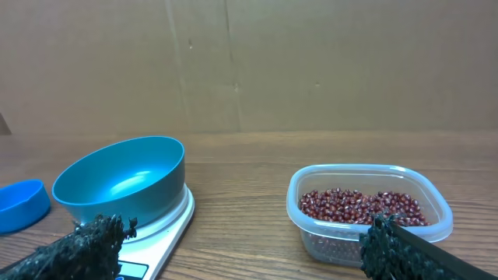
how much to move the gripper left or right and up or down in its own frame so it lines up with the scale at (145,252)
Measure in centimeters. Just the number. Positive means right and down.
[-12.3, 17.9]
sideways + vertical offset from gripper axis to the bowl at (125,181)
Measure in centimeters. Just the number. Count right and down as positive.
[-19.9, 16.2]
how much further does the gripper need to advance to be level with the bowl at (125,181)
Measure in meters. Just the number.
0.269
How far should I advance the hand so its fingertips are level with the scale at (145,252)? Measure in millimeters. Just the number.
145
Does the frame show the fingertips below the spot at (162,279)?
no
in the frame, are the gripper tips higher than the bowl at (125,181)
no
